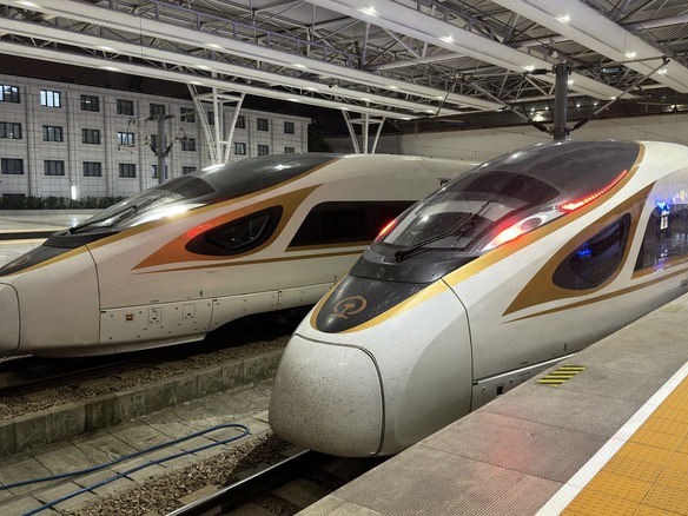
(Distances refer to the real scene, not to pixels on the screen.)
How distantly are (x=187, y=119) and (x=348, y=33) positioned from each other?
82.3 ft

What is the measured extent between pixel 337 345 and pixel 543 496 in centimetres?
176

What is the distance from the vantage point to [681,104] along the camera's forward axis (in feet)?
114

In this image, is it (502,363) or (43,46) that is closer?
(502,363)

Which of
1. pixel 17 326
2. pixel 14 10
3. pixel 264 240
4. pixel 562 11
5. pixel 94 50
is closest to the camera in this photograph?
pixel 17 326

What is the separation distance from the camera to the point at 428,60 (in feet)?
73.8

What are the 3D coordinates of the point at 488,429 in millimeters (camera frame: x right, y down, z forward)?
(898, 1066, 3924)

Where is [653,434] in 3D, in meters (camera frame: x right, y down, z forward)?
(1.84, 1.05, 3.73)

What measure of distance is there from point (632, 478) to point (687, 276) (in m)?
5.23

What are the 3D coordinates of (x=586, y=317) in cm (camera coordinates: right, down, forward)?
(217, 53, 563)

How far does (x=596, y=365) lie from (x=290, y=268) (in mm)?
4952

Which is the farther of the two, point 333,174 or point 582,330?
point 333,174

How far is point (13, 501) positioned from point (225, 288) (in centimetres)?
350

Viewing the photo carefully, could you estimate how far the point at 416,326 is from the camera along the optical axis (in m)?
4.44

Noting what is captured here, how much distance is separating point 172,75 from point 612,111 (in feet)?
87.4

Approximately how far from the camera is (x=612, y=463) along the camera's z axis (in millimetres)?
3393

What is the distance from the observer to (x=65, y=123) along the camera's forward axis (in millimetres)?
38773

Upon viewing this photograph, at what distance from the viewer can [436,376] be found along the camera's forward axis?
444cm

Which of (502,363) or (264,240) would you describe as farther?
(264,240)

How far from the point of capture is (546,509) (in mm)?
2965

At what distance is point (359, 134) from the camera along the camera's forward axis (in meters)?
54.5

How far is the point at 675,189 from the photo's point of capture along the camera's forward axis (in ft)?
22.2

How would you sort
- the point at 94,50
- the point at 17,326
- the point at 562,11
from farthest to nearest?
the point at 94,50, the point at 562,11, the point at 17,326
